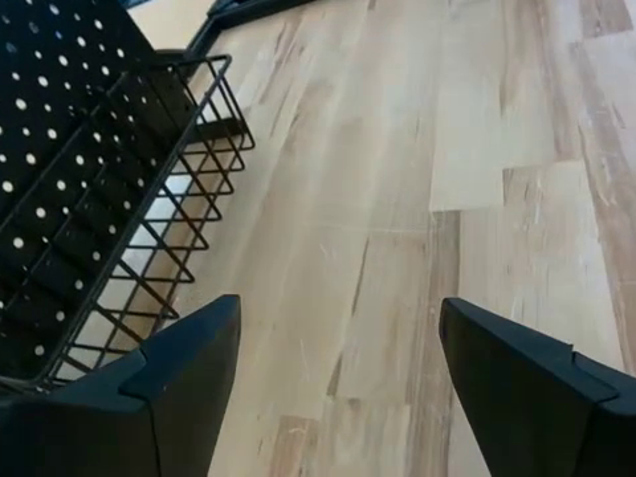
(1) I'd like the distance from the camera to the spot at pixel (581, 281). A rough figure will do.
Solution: 21 centimeters.
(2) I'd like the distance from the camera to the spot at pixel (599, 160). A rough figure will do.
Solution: 25 centimeters.
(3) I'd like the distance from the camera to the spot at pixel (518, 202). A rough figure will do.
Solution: 25 centimeters.
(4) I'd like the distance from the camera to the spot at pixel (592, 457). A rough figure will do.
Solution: 6 centimeters.
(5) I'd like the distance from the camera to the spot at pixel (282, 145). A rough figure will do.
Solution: 38 centimeters.
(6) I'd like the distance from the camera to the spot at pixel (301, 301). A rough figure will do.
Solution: 27 centimeters.
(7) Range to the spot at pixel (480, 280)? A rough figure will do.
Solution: 23 centimeters.
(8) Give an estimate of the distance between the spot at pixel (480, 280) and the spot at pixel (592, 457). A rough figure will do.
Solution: 18 centimeters.
